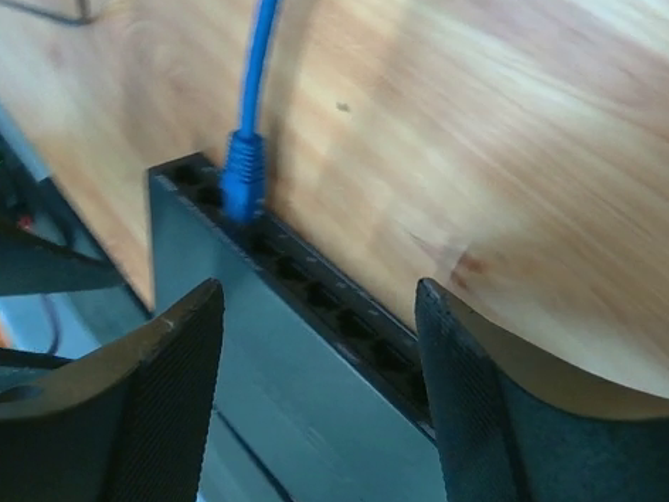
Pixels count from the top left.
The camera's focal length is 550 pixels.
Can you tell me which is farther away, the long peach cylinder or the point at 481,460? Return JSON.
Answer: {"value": null}
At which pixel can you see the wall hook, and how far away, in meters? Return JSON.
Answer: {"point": null, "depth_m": null}
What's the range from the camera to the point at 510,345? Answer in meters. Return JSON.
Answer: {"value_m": 0.099}
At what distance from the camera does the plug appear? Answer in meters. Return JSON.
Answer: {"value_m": 0.177}
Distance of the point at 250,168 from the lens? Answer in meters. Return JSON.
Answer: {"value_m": 0.175}
